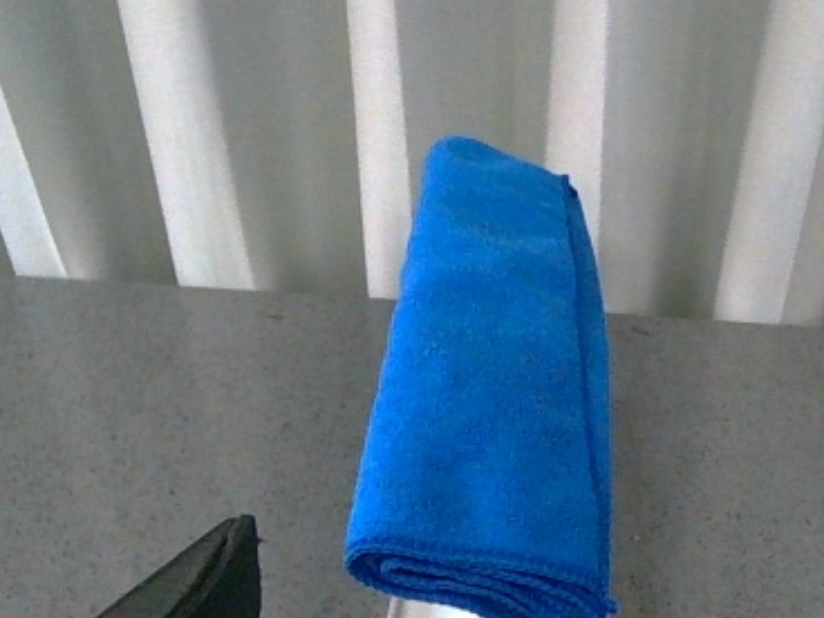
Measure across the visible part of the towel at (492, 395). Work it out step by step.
Actual size ≈ 9.3 cm
Endpoints: (382, 371), (608, 420)
Size in pixels = √((608 − 382)² + (420 − 371)²) = 231 px
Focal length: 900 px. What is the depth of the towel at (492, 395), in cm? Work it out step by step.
Depth = focal length × actual size ÷ size in pixels = 900 × 9.3 ÷ 231 = 36.2 cm
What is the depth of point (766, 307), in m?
0.714
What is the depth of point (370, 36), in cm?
61.0
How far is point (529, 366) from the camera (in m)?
0.374
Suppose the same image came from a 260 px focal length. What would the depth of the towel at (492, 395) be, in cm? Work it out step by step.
Depth = focal length × actual size ÷ size in pixels = 260 × 9.3 ÷ 231 = 10.5 cm
